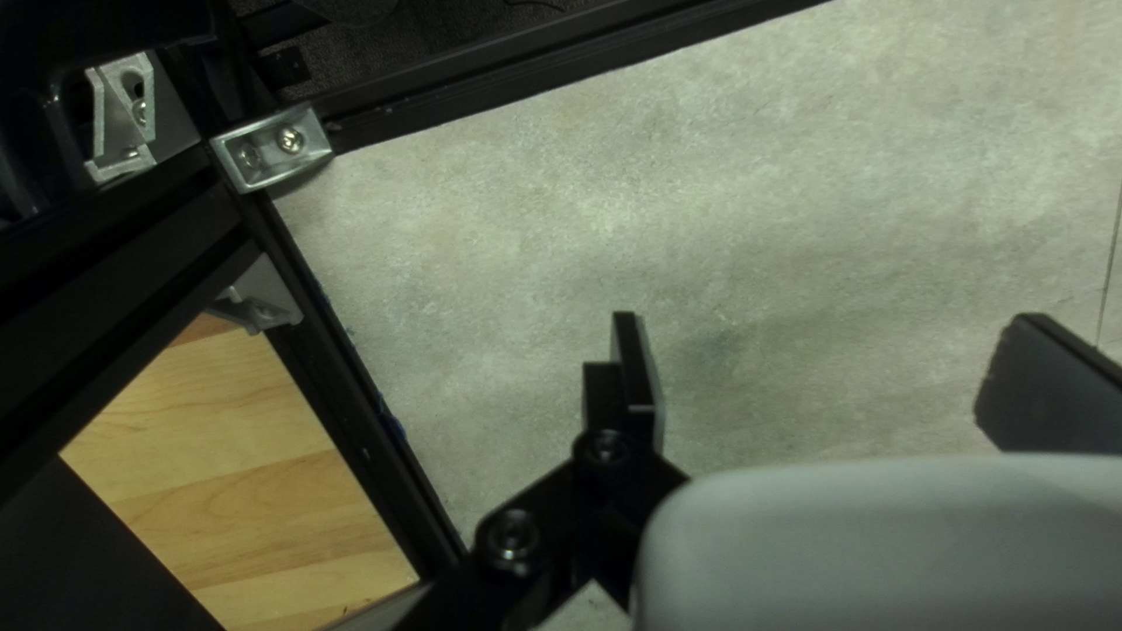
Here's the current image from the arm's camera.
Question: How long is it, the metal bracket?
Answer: 35 millimeters.

